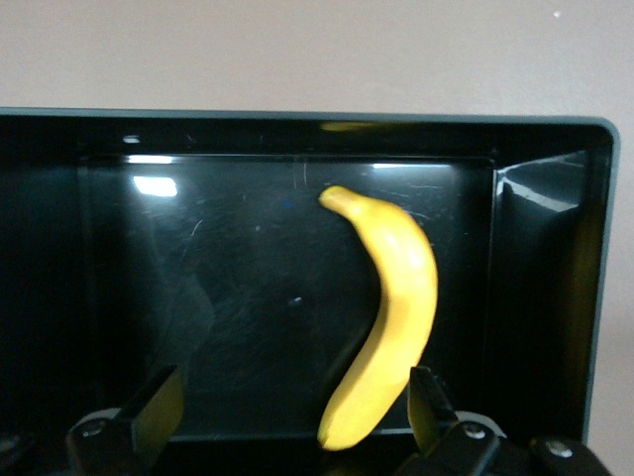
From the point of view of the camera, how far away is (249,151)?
26.5cm

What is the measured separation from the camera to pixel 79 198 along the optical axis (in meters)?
0.263

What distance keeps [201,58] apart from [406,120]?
0.548ft

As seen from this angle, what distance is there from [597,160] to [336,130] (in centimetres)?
13.8

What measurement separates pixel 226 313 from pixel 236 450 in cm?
10.4

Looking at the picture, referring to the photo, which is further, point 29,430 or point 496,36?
point 496,36

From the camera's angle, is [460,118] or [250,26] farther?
[250,26]

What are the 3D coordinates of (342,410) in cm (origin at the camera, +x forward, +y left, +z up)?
(26.4, -1.5, -11.6)

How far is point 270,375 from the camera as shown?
11.47 inches

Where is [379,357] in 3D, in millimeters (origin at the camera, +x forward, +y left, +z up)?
(257, -40, -77)

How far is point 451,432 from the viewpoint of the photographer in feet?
0.348

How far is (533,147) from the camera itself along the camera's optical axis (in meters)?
0.238

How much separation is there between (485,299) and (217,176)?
22.0cm

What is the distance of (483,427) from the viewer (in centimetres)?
10.5

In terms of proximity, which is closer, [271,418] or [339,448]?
[339,448]

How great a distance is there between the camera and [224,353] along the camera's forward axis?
0.287 meters

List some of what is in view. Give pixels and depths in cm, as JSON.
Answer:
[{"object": "banana", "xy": [390, 317], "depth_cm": 25.4}]

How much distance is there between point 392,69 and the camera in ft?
0.888
